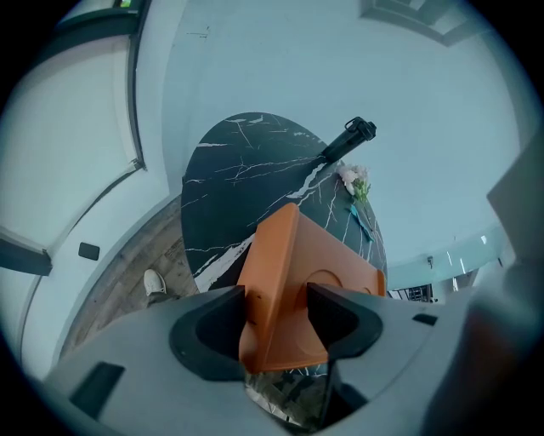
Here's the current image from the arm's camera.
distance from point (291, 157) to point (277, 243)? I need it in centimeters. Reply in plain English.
The direct distance between point (291, 157) and point (277, 243) works out to 27.7 centimeters.
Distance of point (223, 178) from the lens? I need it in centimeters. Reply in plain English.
The camera is separated from point (223, 178) by 18.0 centimeters.
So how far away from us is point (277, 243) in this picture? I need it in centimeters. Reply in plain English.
Judging by eye, point (277, 243) is 10.2 centimeters from the camera.
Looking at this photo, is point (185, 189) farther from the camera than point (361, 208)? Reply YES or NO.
NO
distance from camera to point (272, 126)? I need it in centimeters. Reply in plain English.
The camera sees point (272, 126) at a depth of 33.0 centimeters.
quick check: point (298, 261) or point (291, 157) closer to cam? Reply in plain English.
Measured from the camera, the closer of point (298, 261) and point (291, 157) is point (298, 261).
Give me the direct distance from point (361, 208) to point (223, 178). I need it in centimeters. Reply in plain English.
The estimated distance from point (223, 178) to point (361, 208) is 54.5 centimeters.
